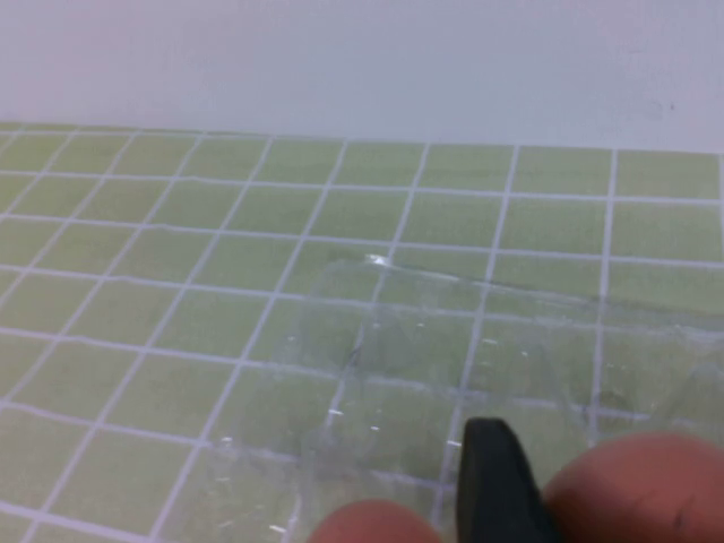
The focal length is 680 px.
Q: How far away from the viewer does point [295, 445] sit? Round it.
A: 27cm
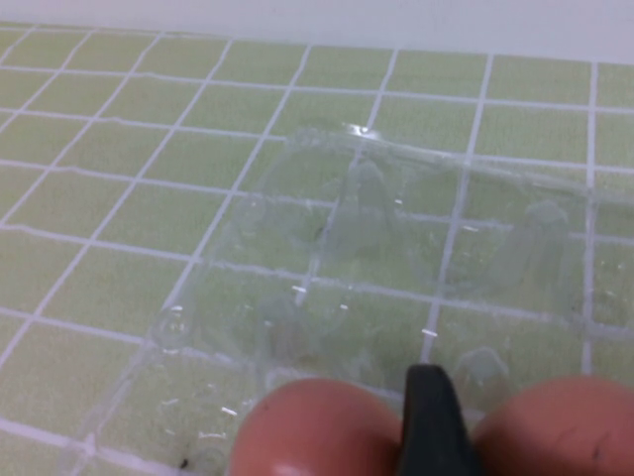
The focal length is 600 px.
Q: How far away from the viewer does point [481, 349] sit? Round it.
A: 20cm
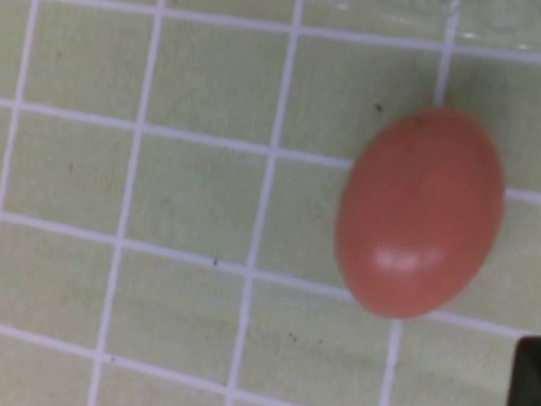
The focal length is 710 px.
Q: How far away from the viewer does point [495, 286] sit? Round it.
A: 22cm
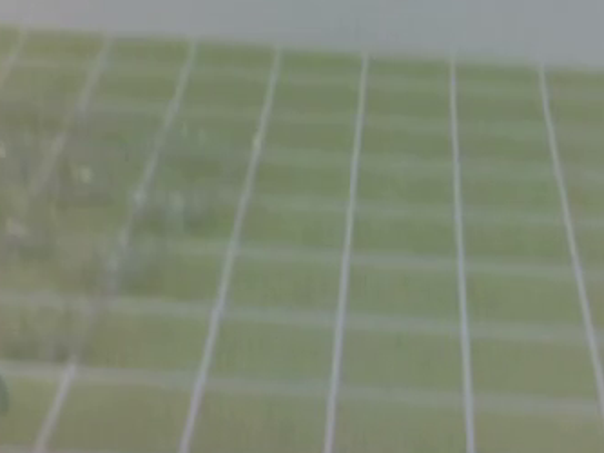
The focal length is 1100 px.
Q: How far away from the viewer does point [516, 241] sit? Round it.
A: 45cm
